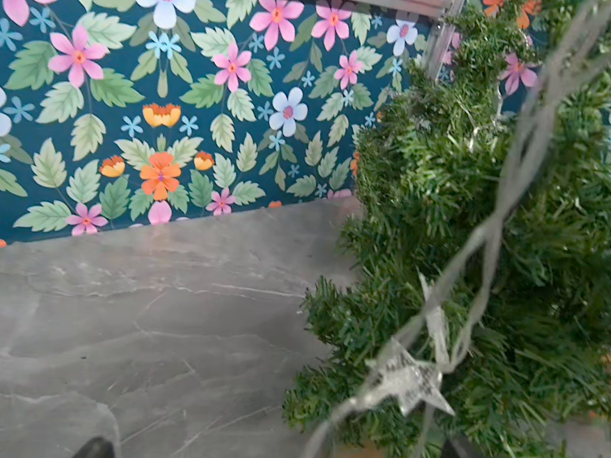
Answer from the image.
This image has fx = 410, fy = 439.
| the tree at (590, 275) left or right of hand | right |
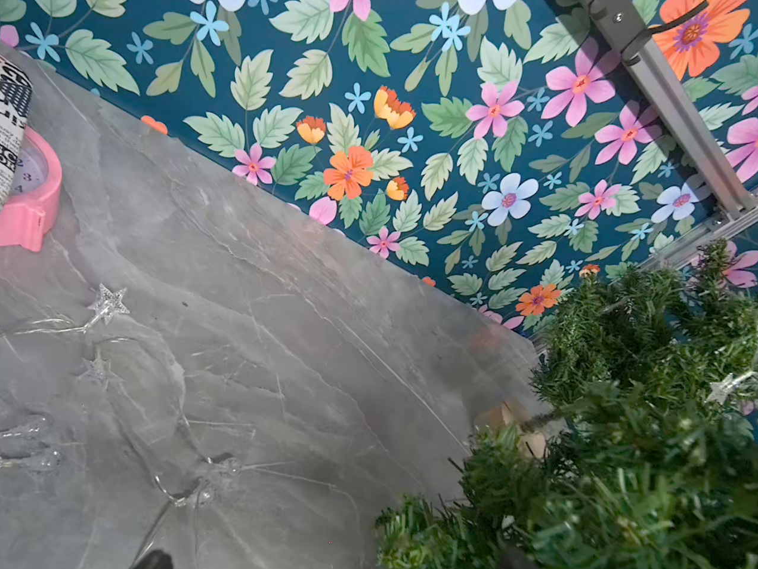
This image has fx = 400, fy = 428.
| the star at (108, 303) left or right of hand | left |
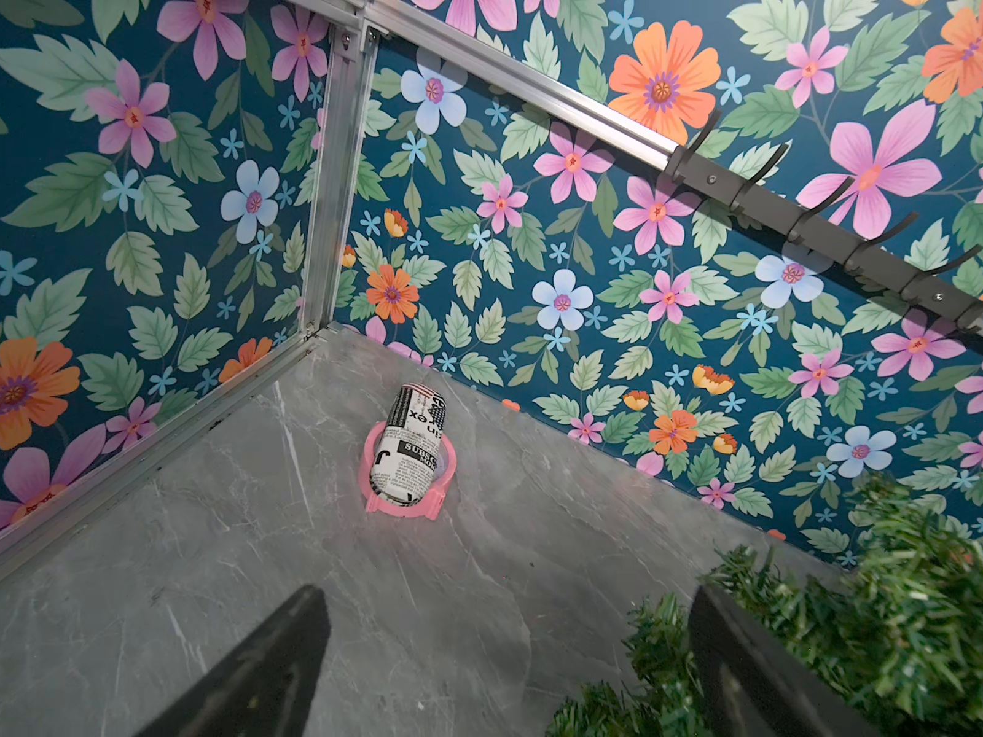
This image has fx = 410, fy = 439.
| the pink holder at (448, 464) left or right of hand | left |
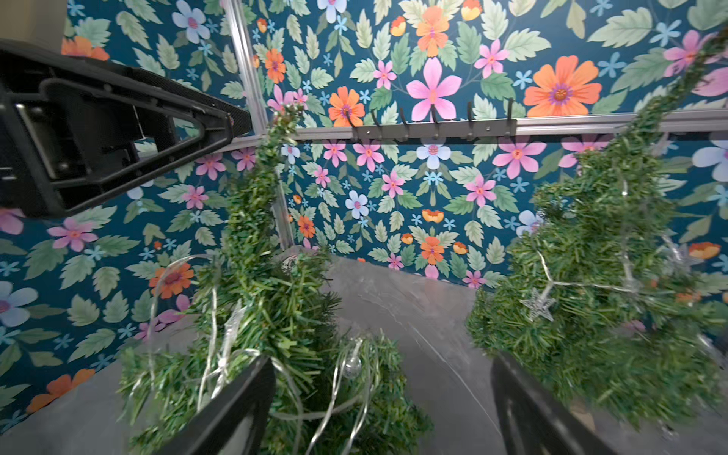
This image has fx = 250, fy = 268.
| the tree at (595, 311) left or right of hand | right |
